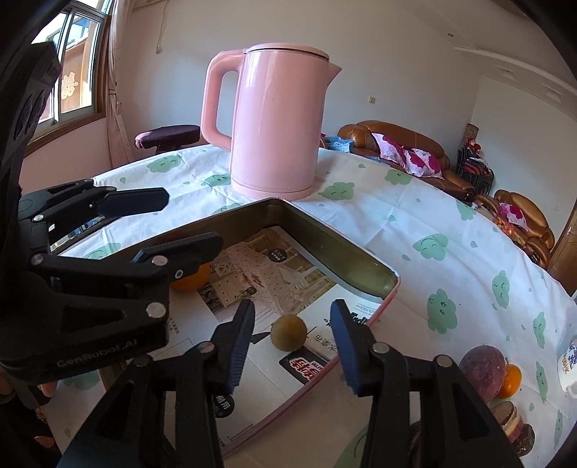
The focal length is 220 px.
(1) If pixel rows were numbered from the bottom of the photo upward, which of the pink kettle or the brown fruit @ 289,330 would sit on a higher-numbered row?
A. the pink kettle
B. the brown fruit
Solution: A
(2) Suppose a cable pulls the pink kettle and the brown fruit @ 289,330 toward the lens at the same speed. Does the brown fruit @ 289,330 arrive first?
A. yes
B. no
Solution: A
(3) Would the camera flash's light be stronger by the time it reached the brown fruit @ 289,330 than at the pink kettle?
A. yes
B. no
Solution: A
